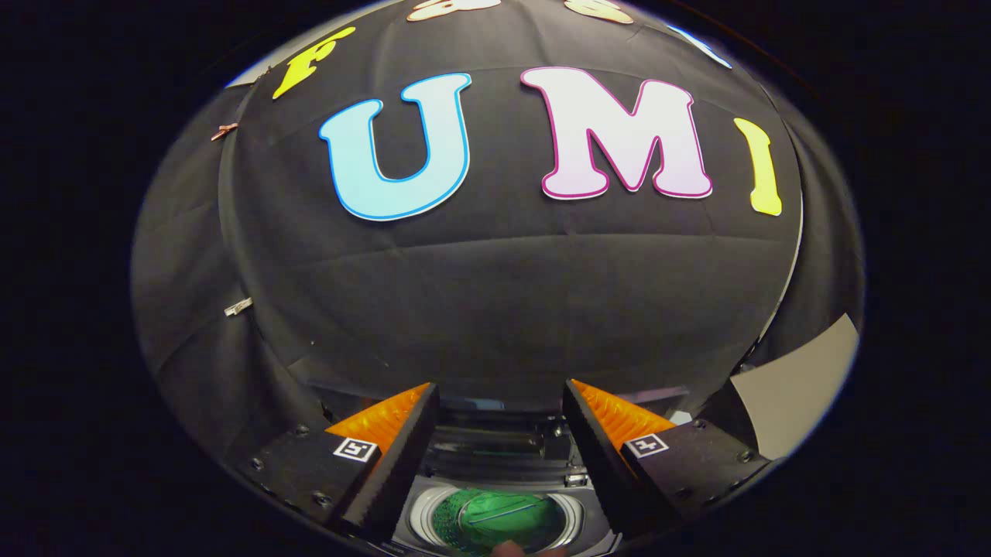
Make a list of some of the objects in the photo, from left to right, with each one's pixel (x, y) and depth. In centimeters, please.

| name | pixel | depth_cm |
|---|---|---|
| light blue letter U | [360, 186] | 39.7 |
| pink letter M | [580, 109] | 30.8 |

